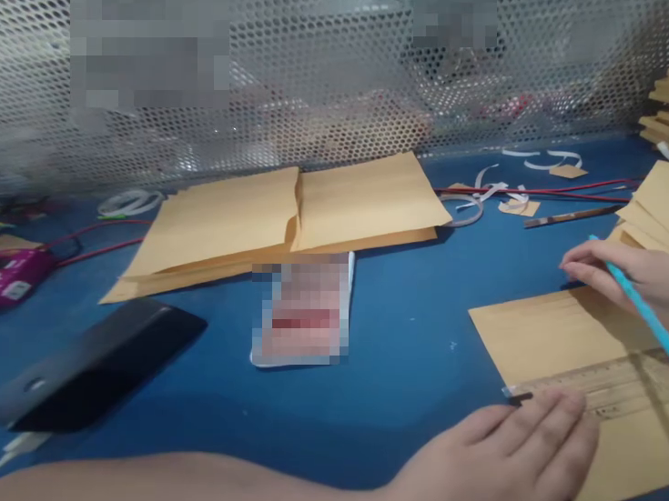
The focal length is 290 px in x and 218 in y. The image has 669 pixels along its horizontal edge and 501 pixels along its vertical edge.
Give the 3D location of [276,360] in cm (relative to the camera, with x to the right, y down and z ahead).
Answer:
(-4.9, 13.2, 29.2)

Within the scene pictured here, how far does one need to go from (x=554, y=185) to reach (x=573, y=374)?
339 mm

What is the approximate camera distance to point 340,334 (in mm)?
285

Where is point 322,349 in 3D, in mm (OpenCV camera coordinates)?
(-10, 123, 287)

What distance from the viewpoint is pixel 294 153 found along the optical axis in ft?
2.03

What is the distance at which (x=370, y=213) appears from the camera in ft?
1.38

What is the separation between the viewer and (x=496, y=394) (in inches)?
7.64

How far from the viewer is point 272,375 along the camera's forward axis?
0.29m

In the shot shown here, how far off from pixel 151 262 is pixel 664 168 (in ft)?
2.19

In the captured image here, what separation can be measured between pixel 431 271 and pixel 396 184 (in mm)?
223

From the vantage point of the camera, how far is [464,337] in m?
0.24

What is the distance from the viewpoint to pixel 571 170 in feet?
1.22

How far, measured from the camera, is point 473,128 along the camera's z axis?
19.96 inches

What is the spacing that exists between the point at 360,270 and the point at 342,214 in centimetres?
13.3

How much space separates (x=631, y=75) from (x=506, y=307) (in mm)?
638

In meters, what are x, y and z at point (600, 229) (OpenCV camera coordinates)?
(0.306, -0.036, 0.274)

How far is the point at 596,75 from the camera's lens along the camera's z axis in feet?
1.39

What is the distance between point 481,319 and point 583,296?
101 mm
